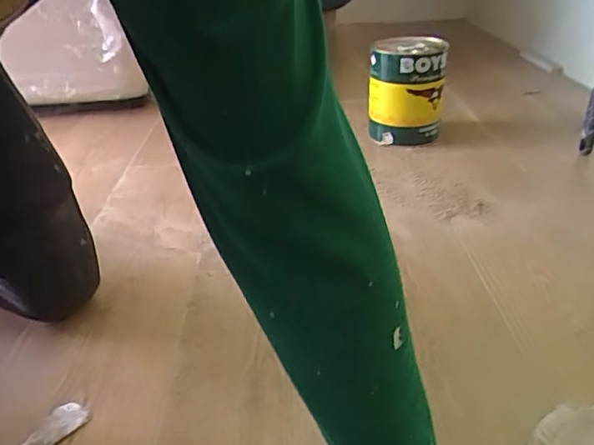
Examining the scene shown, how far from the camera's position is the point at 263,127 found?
0.881ft

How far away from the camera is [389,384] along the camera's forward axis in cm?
33.2

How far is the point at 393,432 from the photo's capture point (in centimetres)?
34.1

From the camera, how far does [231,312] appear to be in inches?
26.30

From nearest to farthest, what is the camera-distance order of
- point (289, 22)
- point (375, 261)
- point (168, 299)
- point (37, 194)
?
point (289, 22) < point (375, 261) < point (37, 194) < point (168, 299)

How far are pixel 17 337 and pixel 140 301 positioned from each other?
156mm

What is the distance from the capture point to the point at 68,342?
0.65m

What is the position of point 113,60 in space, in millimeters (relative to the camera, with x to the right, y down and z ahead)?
(-466, -413, 1330)

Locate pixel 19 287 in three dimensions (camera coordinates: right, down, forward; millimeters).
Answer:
(-320, 75, 603)

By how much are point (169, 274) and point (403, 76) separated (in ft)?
2.06

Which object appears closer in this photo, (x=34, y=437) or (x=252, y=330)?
(x=34, y=437)

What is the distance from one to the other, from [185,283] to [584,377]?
50.9cm

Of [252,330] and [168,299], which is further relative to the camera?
[168,299]

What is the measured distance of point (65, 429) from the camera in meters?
0.53

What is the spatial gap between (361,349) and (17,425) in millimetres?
414

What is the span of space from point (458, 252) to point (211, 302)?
37.1 cm

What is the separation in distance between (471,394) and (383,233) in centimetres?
31.6

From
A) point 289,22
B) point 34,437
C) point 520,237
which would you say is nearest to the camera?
point 289,22

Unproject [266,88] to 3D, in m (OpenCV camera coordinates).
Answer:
(-0.015, -0.068, 0.264)

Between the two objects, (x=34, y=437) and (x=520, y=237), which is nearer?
(x=34, y=437)

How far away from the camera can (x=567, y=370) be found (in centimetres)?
58.2

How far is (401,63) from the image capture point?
1067 millimetres

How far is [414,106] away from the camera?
1104mm
